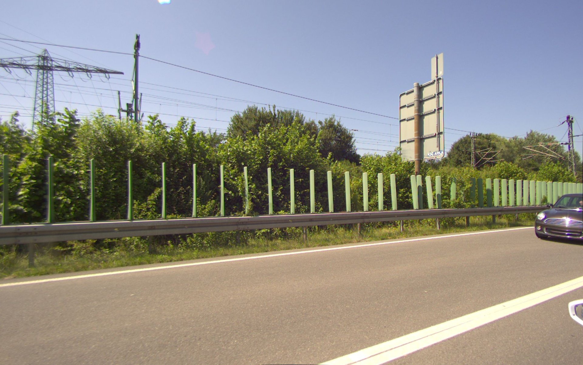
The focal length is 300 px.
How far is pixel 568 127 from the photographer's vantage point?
134 ft

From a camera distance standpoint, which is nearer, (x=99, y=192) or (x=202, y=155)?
(x=99, y=192)

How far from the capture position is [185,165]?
10321 mm

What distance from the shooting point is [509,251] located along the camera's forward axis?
7.00m

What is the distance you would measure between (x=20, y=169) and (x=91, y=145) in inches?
62.7

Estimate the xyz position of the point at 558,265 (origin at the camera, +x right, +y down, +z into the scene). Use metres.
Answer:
(5.11, 1.50, 5.78)

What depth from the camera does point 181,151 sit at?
10376 mm

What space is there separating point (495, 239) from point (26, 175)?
12.3m

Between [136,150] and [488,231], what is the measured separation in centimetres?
1153

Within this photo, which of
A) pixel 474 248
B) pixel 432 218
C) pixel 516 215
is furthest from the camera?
pixel 516 215

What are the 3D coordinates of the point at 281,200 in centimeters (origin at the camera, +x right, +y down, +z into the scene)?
(-46, 54, 1094)

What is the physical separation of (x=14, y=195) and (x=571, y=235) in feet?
52.1

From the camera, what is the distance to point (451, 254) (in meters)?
6.69

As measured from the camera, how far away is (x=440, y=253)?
6722 mm

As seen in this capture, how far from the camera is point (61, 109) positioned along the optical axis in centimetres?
830

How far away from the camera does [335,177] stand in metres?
12.5

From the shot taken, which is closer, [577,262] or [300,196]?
[577,262]

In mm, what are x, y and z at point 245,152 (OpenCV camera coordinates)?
(-2007, -1283, 12484)

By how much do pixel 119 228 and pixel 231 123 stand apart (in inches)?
1628

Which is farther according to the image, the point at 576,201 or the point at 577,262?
the point at 576,201

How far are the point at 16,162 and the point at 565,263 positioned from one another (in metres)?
12.9

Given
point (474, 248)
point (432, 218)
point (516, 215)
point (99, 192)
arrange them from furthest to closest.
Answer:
point (516, 215) > point (432, 218) > point (99, 192) > point (474, 248)

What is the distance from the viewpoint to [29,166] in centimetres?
745
